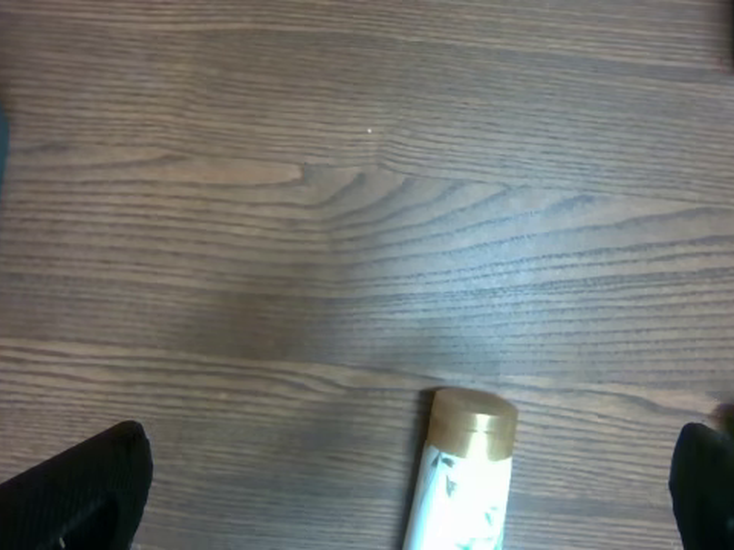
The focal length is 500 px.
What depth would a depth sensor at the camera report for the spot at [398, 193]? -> Somewhere near 31.2 cm.
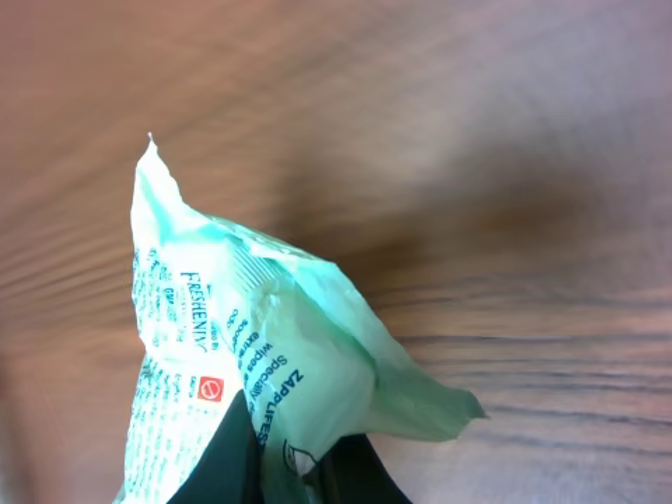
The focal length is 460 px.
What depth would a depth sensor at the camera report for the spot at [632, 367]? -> Somewhere near 13.9 cm.
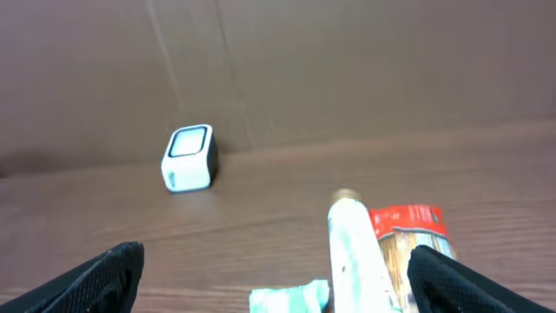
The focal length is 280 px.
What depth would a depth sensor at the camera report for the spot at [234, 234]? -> Somewhere near 39.7 cm.
